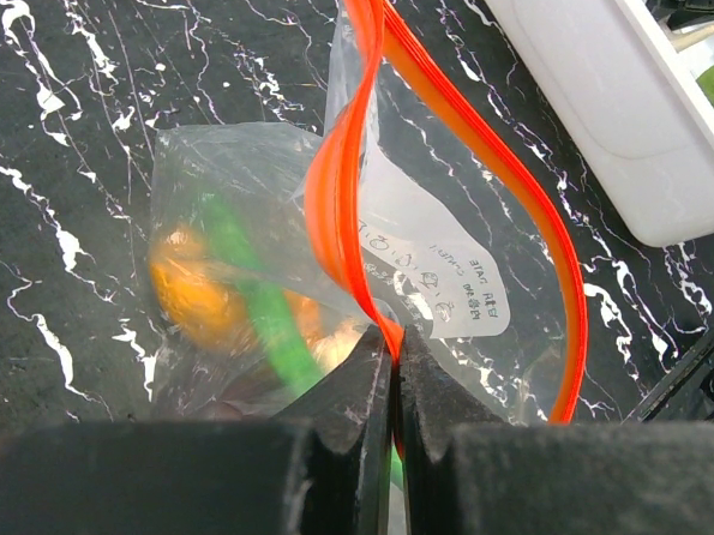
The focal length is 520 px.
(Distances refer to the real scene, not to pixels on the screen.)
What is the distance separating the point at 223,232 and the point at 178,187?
1.87 inches

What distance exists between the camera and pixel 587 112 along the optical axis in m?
0.45

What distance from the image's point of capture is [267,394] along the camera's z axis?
330mm

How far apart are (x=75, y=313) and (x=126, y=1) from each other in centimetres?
24.4

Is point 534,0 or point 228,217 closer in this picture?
point 228,217

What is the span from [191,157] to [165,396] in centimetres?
16.7

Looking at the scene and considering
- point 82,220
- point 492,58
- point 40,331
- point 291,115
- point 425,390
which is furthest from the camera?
point 492,58

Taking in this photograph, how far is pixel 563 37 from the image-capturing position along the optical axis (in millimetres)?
435

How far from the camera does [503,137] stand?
474 millimetres

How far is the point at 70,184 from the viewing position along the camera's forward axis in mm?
363

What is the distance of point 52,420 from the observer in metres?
0.32

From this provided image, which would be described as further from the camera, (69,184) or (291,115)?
(291,115)

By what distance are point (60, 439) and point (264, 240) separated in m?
0.33

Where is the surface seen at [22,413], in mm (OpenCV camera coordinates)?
(-195, 86, 319)

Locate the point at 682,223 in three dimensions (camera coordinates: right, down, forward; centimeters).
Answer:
(28.0, -3.8, 42.1)

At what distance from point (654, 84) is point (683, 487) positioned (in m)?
0.43

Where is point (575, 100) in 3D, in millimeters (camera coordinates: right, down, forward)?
(200, -153, 458)

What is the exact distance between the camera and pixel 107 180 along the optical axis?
0.37 meters

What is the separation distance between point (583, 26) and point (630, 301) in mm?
244

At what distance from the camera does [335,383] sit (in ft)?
0.32

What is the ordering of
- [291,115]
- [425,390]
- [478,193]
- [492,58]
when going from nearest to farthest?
1. [425,390]
2. [291,115]
3. [478,193]
4. [492,58]

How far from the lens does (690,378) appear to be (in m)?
0.45

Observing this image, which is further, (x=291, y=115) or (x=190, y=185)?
(x=291, y=115)
